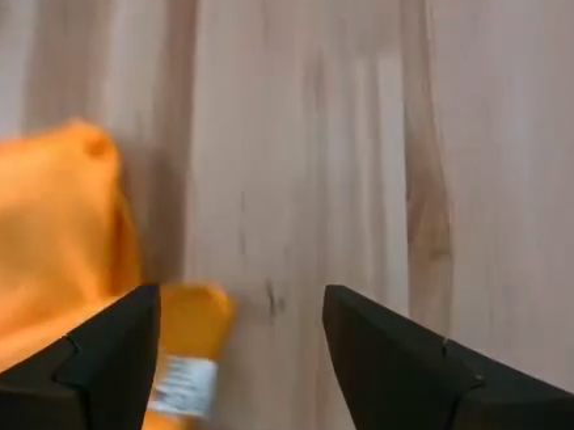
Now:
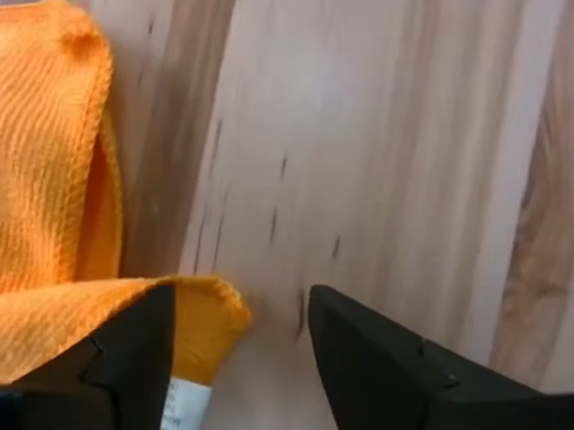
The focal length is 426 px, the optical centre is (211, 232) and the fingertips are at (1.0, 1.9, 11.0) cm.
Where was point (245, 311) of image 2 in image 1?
[230, 302]
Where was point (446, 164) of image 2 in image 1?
[350, 180]
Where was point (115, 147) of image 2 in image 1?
[128, 210]
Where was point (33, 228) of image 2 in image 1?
[80, 268]
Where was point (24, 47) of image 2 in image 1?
[61, 156]
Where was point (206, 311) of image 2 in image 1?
[202, 303]
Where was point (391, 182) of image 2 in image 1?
[316, 199]
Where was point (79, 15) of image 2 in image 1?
[92, 129]
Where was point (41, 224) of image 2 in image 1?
[85, 265]
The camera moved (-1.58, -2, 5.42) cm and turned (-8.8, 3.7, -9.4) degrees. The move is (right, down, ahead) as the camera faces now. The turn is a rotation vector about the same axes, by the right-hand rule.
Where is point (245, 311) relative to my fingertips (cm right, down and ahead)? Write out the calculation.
In image 1: (230, 302)
Lens distortion: small
Corrected for the turn = (230, 302) rotated by (8.8, -3.7, 9.4) degrees = (196, 236)
Parallax in y = 236 − 311 = -75 px
Pixels from centre = 236 − 232 = 4 px
Depth = (focal length × move down − pixels from centre × move ahead) / parallax = (426 × (-2) − 4 × 5.42) / (-75) = (-852 − 21.68) / (-75) = -873.68 / (-75) = 11.6 cm
Right of the camera = (x − centre x) × depth / focal length = (245 − 211) × 11.6 / 426 = 0.9 cm
Down from the camera = (y − centre y) × depth / focal length = (311 − 232) × 11.6 / 426 = 2.2 cm
From the fingertips = (right, down, depth) − fingertips = (0.9, 2.2, 11.6) − (1.0, 1.9, 11.0) = (-0.1, 0.3, 0.6) cm
Between the fingers? maybe
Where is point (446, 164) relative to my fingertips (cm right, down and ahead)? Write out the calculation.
In image 1: (350, 180)
Lens distortion: small
Corrected for the turn = (350, 180) rotated by (8.8, -3.7, 9.4) degrees = (335, 135)
Parallax in x = 335 − 446 = -111 px
Pixels from centre = 335 − 211 = 124 px
Depth = (focal length × move right − pixels from centre × move ahead) / parallax = (426 × (-1.58) − 124 × 5.42) / (-111) = (-673.08 − 672.08) / (-111) = -1345.16 / (-111) = 12.1 cm
Right of the camera = (x − centre x) × depth / focal length = (446 − 211) × 12.1 / 426 = 6.7 cm
Down from the camera = (y − centre y) × depth / focal length = (164 − 232) × 12.1 / 426 = -1.9 cm
From the fingertips = (right, down, depth) − fingertips = (6.7, -1.9, 12.1) − (1.0, 1.9, 11.0) = (5.7, -3.8, 1.1) cm
Between the fingers? no
